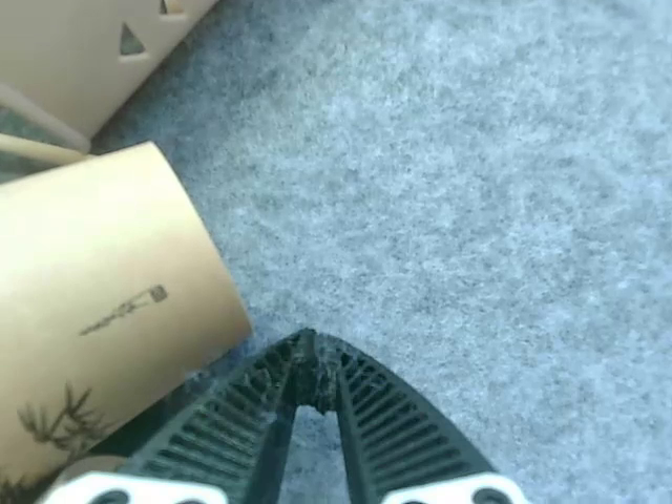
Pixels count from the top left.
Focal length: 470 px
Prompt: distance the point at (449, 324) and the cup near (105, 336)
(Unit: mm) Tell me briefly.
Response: They're about 90 millimetres apart.

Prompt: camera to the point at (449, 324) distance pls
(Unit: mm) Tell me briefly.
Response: 138 millimetres from the camera.

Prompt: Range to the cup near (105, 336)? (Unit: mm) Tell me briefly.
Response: Close to 95 millimetres.

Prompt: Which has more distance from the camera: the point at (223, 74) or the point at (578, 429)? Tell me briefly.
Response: It's the point at (223, 74).

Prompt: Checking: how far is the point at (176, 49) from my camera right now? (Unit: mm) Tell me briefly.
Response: It's 159 millimetres away.

